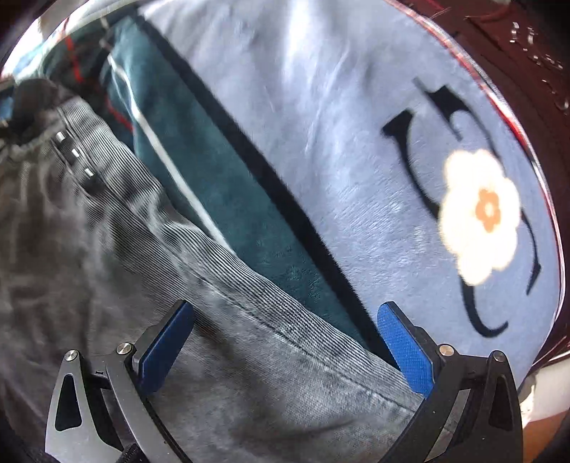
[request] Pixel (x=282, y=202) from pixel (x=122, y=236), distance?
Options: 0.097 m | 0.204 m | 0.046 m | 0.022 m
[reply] 0.097 m
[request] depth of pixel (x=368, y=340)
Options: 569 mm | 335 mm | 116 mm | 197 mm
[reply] 116 mm
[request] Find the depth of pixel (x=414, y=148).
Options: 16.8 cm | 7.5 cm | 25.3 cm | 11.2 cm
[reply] 11.2 cm
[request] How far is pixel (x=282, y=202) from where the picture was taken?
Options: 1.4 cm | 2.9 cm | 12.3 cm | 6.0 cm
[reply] 12.3 cm
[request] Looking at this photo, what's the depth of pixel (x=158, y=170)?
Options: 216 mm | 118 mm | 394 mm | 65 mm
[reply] 118 mm
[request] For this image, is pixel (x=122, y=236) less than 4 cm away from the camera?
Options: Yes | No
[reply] No
